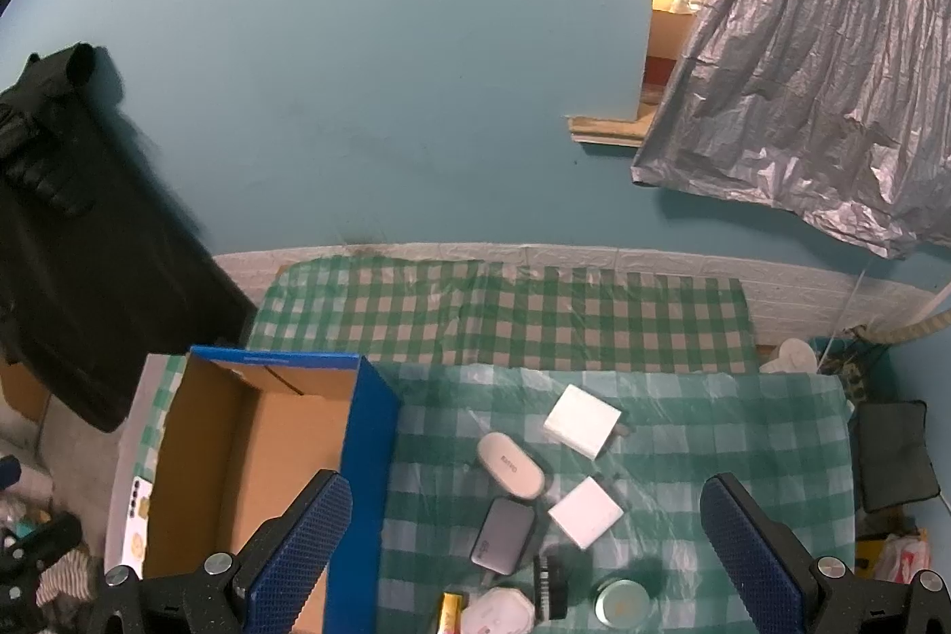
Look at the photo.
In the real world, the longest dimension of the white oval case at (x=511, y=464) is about 7.4 cm.
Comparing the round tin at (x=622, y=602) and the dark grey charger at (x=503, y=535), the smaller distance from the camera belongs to the round tin.
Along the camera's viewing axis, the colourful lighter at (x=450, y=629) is 31.1 cm out.
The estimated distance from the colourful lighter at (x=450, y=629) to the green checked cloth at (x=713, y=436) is 31.4 cm.
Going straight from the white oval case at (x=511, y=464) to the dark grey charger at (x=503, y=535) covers 6.6 cm.
